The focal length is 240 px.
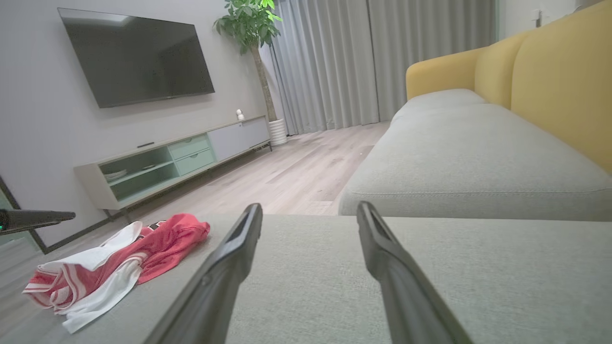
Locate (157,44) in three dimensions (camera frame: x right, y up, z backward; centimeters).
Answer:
(-140.4, 137.9, -215.9)

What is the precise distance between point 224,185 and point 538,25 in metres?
2.668

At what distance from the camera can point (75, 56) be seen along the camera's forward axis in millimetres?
1680

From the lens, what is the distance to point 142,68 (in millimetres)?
2045

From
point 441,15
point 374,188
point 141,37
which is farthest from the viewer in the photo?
point 441,15

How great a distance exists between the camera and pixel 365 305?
224mm

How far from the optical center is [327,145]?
281.5 cm

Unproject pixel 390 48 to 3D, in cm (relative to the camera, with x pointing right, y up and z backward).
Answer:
(113.1, 192.7, -313.1)

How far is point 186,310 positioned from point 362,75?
3.853 m

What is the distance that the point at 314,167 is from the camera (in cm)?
208.1

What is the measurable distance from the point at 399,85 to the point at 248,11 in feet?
7.174

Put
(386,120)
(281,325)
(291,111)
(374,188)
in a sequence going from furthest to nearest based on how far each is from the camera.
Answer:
(291,111) > (386,120) > (374,188) > (281,325)

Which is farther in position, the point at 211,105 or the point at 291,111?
the point at 291,111

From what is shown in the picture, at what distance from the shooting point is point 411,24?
292.5 cm

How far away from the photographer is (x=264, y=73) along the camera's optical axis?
3.379 meters

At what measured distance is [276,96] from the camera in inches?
152.99

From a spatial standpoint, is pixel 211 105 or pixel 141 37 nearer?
pixel 141 37

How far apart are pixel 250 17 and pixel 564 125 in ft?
10.953

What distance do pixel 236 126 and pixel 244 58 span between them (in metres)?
1.286

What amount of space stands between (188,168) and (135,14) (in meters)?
1.483

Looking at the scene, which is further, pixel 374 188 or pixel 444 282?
pixel 374 188

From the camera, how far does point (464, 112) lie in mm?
1074

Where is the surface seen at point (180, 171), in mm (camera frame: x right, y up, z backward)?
(-1134, 172, -2103)
